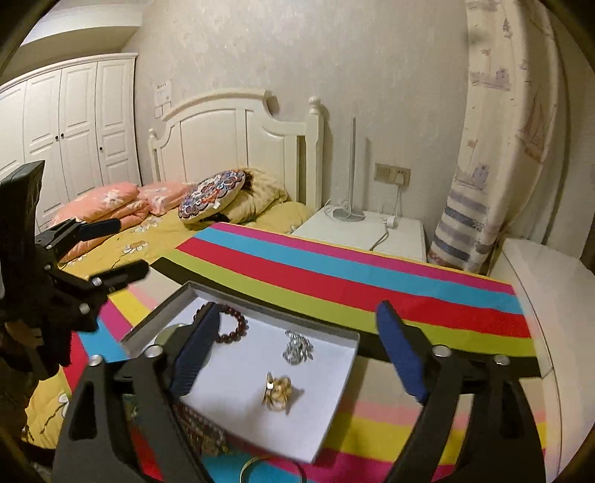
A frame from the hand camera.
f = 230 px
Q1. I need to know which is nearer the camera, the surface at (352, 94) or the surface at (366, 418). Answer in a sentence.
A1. Of the two, the surface at (352, 94) and the surface at (366, 418), the one nearest the camera is the surface at (366, 418).

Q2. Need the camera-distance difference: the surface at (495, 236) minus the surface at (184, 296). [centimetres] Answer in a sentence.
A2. Compared with the surface at (184, 296), the surface at (495, 236) is farther from the lens by 7.8 centimeters.

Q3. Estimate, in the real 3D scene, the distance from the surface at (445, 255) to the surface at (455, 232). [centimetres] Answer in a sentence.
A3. In the real scene, the surface at (445, 255) and the surface at (455, 232) are separated by 9.6 centimeters, point to point.

